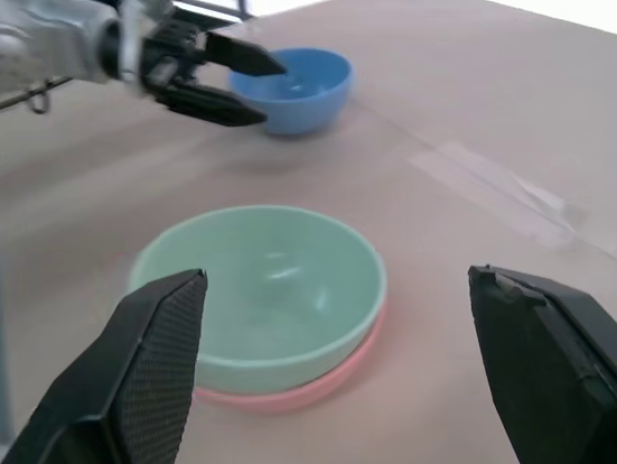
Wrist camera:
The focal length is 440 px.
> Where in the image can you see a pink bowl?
(315, 383)
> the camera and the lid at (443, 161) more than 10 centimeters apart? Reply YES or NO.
Lid not visible
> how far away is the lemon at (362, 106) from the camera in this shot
Not in frame
